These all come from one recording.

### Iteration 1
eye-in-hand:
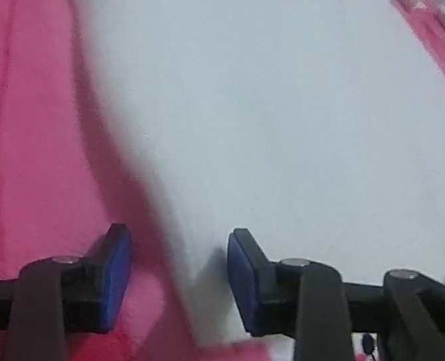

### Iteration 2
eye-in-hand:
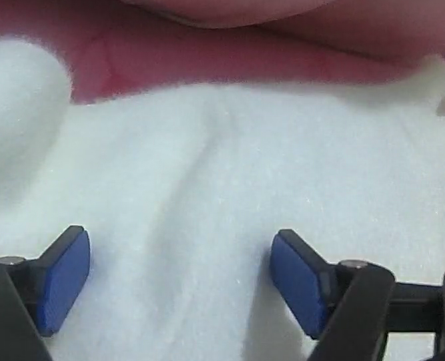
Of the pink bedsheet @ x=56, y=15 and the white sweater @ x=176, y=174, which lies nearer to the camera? the white sweater
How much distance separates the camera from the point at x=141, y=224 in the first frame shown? 16.5 cm
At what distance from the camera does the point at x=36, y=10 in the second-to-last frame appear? 19.6 cm
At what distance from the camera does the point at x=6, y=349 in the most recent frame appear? 6.9 cm
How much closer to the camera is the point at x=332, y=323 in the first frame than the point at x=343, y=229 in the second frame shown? 10.1 cm
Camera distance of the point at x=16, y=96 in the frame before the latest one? 16.4 cm
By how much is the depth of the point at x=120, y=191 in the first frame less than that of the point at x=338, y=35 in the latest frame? 14.7 cm
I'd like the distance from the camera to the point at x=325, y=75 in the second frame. 30.0 cm
